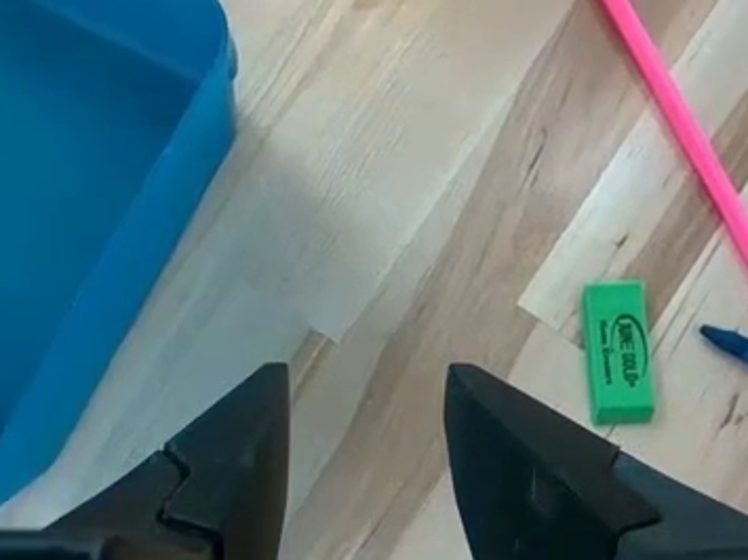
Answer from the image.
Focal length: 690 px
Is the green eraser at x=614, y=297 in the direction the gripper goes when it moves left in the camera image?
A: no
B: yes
A

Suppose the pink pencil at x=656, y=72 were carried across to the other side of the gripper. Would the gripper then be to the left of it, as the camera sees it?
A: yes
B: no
B

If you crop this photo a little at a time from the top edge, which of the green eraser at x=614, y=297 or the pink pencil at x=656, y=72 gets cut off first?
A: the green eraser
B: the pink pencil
B

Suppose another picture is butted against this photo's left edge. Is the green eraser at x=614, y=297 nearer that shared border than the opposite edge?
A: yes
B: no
B

